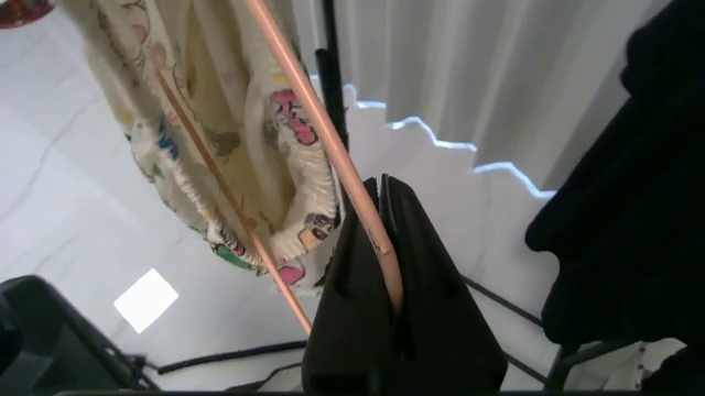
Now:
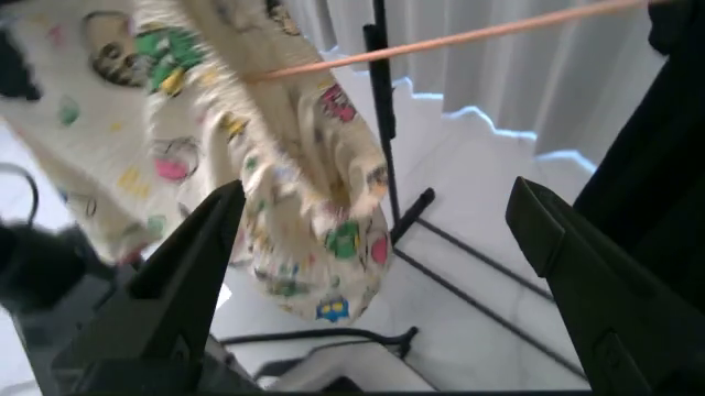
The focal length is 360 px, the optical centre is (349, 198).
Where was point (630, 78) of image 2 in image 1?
[556, 100]
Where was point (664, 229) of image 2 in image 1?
[587, 260]
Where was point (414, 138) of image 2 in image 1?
[360, 147]
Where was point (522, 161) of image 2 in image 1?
[462, 170]
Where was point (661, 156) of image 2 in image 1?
[584, 194]
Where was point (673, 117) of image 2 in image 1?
[594, 161]
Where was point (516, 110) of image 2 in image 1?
[455, 123]
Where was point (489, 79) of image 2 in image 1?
[431, 92]
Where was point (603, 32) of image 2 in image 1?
[532, 57]
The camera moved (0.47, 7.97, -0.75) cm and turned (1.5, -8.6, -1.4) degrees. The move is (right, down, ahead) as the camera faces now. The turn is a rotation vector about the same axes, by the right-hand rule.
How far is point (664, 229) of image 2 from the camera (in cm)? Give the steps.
Match in image 1: (587, 260)
Lens distortion: small
Corrected for the turn = (587, 260) rotated by (-1.5, 8.6, 1.4) degrees = (674, 285)
Parallax in y = 285 − 229 = 56 px
Pixels from centre = 285 − 198 = 87 px
Depth = (focal length × move down − pixels from centre × move ahead) ÷ parallax = (360 × 7.97 − 87 × (-0.75)) ÷ 56 = (2869.2 − (-65.25)) ÷ 56 = 2934.45 ÷ 56 = 52.4 cm
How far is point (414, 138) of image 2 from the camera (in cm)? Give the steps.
Match in image 1: (360, 147)
Lens distortion: small
Corrected for the turn = (360, 147) rotated by (-1.5, 8.6, 1.4) degrees = (416, 157)
Parallax in y = 157 − 138 = 19 px
Pixels from centre = 157 − 198 = -41 px
Depth = (focal length × move down − pixels from centre × move ahead) ÷ parallax = (360 × 7.97 − (-41) × (-0.75)) ÷ 19 = (2869.2 − 30.75) ÷ 19 = 2838.45 ÷ 19 = 149.4 cm
